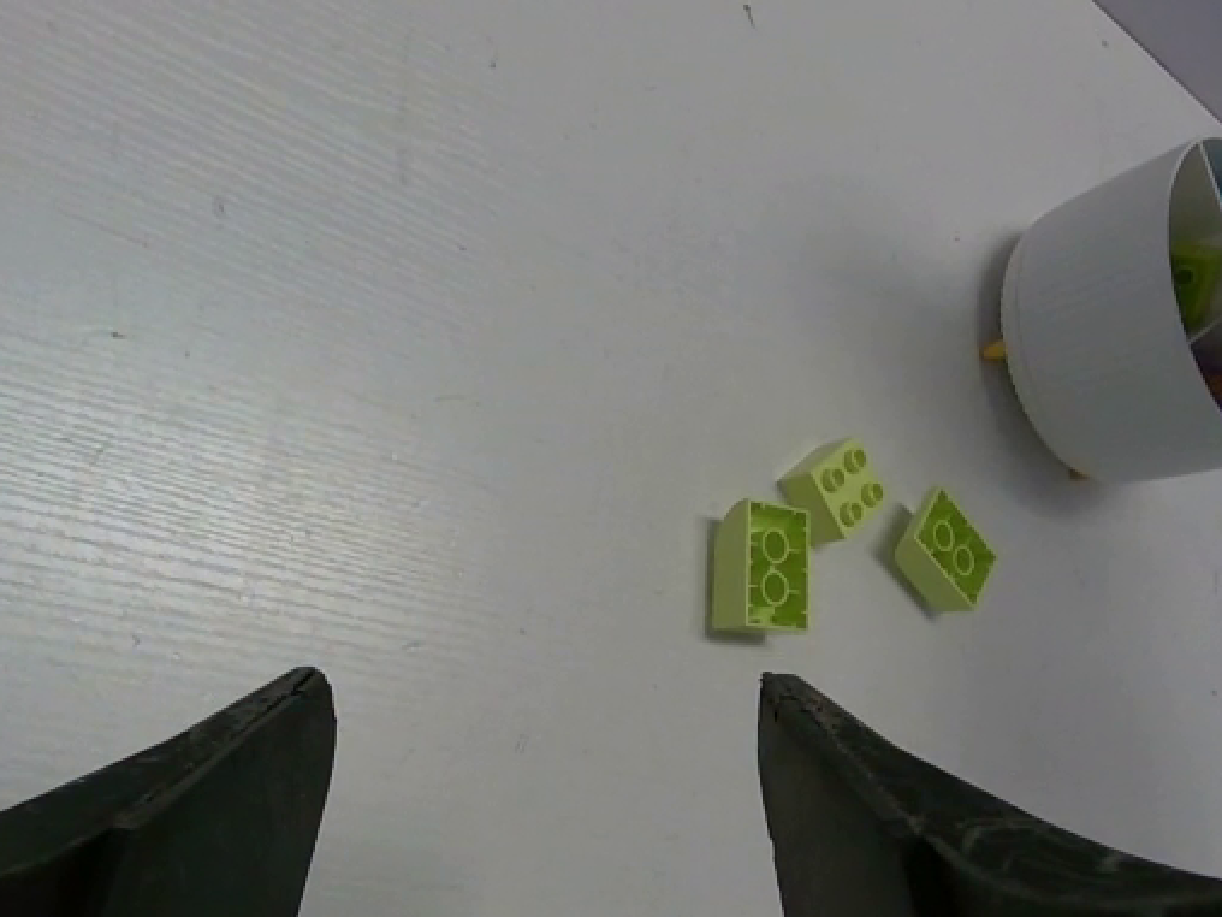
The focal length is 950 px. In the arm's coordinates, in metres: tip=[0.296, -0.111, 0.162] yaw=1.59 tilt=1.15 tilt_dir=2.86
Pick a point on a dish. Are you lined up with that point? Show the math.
Dish: at (1100, 314)
Spot straight below the gripper: (274, 720)
Offset right in the picture: about 0.323 m
Offset up in the picture: about 0.179 m
Picture right, in the arm's axes = (cos(yaw), sin(yaw)) = (cos(1.59), sin(1.59)) = (-0.019, 1.000)
Picture up, in the arm's axes = (-sin(yaw), cos(yaw)) = (-1.000, -0.019)
Move = offset right * picture right + offset up * picture up = 0.323 * (-0.019, 1.000) + 0.179 * (-1.000, -0.019) = (-0.185, 0.320) m
New position = tip + move = (0.296, -0.111) + (-0.185, 0.320) = (0.111, 0.209) m
Length of the move = sqrt((-0.185)^2 + 0.320^2) = 0.370 m
Lined up (within 0.02 m)? 0.370 >= 0.02, so no
